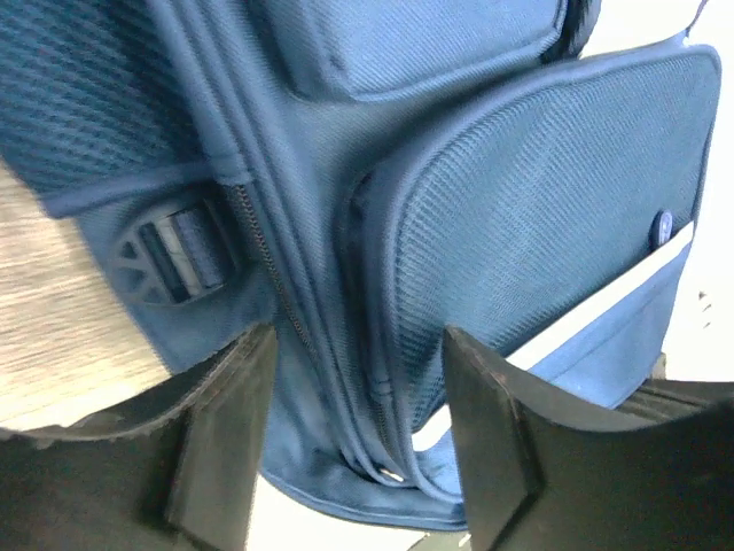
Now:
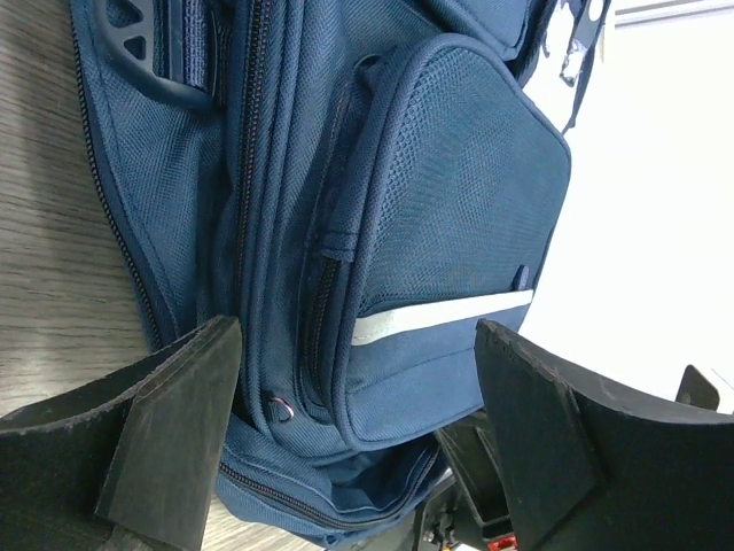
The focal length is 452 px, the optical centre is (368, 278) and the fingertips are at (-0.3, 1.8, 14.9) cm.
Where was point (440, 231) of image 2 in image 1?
[493, 292]
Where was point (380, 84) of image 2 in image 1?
[367, 213]
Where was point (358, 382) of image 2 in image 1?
[440, 467]
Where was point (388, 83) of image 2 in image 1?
[373, 213]
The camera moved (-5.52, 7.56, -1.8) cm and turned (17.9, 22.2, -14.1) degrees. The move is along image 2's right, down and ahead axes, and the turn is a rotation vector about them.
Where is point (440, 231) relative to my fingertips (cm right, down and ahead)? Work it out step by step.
In image 1: (493, 292)
Lens distortion: small
Without the rotation = (493, 292) rotated by (-17.9, -22.2, 14.1) degrees = (291, 447)
Parallax in y = 447 - 231 = 216 px
Pixels from centre = 447 - 278 = 169 px
Depth = (focal length × move down - pixels from centre × move ahead) / parallax = (452 × 7.56 - 169 × (-1.8)) / 216 = (3417.12 - (-304.2)) / 216 = 3721.32 / 216 = 17.2 cm
Right of the camera = (x - centre x) × depth / focal length = (440 - 368) × 17.2 / 452 = 2.7 cm
Down from the camera = (y - centre y) × depth / focal length = (231 - 278) × 17.2 / 452 = -1.8 cm
From the fingertips = (right, down, depth) - fingertips = (2.7, -1.8, 17.2) - (-0.3, 1.8, 14.9) = (3.0, -3.6, 2.3) cm
Between the fingers? no
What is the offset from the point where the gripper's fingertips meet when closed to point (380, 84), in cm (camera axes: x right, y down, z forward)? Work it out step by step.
In image 1: (367, 213)
Lens distortion: small
Without the rotation = (367, 213) rotated by (-17.9, -22.2, 14.1) degrees = (182, 335)
Parallax in y = 335 - 84 = 251 px
Pixels from centre = 335 - 278 = 57 px
Depth = (focal length × move down - pixels from centre × move ahead) / parallax = (452 × 7.56 - 57 × (-1.8)) / 251 = (3417.12 - (-102.6)) / 251 = 3519.72 / 251 = 14.0 cm
Right of the camera = (x - centre x) × depth / focal length = (380 - 368) × 14.0 / 452 = 0.4 cm
Down from the camera = (y - centre y) × depth / focal length = (84 - 278) × 14.0 / 452 = -6.0 cm
From the fingertips = (right, down, depth) - fingertips = (0.4, -6.0, 14.0) - (-0.3, 1.8, 14.9) = (0.7, -7.8, -0.9) cm
Between the fingers? no
